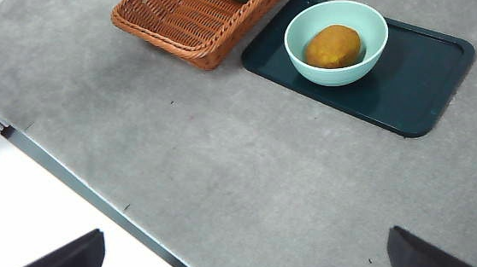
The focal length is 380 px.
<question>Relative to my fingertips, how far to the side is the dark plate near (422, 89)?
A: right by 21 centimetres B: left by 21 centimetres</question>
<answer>A</answer>
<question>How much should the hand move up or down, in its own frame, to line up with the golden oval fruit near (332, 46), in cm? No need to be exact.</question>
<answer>Up by 2 centimetres.</answer>
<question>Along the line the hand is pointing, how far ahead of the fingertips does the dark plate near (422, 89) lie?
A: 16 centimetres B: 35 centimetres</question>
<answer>B</answer>
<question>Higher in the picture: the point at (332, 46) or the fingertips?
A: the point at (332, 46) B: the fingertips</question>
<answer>A</answer>
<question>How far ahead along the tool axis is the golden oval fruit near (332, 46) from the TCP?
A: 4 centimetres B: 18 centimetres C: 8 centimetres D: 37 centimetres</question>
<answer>D</answer>
